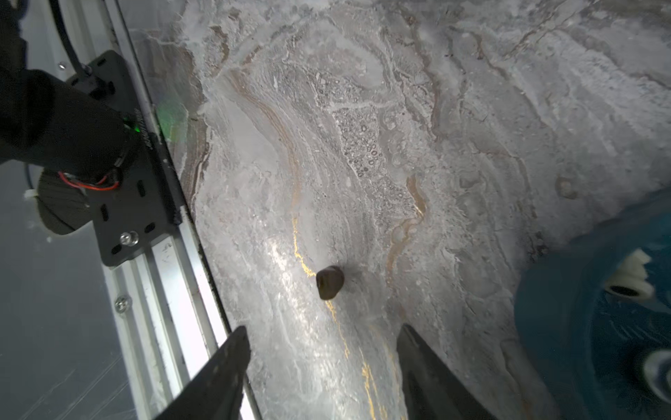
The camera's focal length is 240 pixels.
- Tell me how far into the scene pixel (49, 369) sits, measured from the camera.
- 18.4 centimeters
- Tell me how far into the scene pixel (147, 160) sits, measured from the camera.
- 19.6 centimeters
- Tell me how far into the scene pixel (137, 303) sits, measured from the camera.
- 18.5 centimeters
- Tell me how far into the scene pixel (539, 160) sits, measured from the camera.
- 16.3 centimeters
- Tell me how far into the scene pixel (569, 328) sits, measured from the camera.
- 9.3 centimeters
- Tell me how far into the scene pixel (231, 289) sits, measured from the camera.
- 17.9 centimeters
